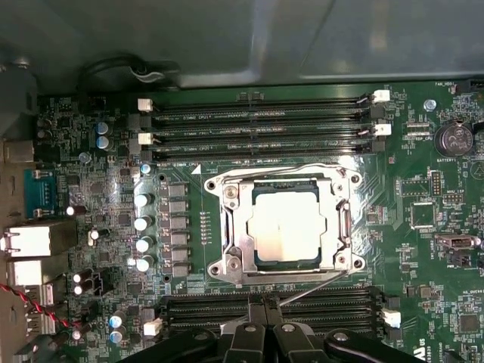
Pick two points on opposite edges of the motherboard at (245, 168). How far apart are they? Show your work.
Physical size ≈ 14.6 cm
Endpoints: (245, 87), (246, 313)
Apparent size = √((246 - 245)² + (313 - 87)²) = 226 px
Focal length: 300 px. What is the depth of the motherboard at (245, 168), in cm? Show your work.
Depth = focal length · physical size / apparent size = 300 · 14.6 / 226 = 19.4 cm
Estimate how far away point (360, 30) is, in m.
0.132
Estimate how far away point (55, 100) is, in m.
0.195
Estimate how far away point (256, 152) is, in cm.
19.3
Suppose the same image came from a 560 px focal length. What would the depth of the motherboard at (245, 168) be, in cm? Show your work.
Depth = focal length · physical size / apparent size = 560 · 14.6 / 226 = 36.2 cm
